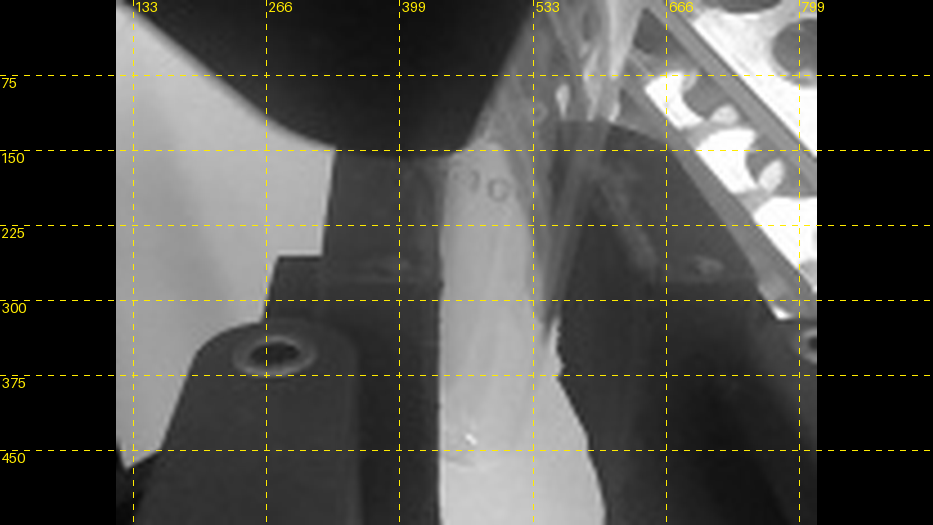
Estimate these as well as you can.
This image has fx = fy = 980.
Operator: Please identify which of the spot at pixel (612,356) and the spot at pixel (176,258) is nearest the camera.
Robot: the spot at pixel (612,356)
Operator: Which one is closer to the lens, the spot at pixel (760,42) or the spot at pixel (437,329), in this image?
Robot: the spot at pixel (437,329)
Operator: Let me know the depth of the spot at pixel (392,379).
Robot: 7.9 cm
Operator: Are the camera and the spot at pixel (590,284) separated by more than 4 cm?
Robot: yes
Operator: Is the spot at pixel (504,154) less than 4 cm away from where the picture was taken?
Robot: no
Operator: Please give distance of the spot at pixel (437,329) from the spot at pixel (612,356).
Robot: 1.6 cm
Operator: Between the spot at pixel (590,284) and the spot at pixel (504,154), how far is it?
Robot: 1.7 cm
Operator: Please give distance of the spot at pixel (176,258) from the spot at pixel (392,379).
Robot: 19.1 cm
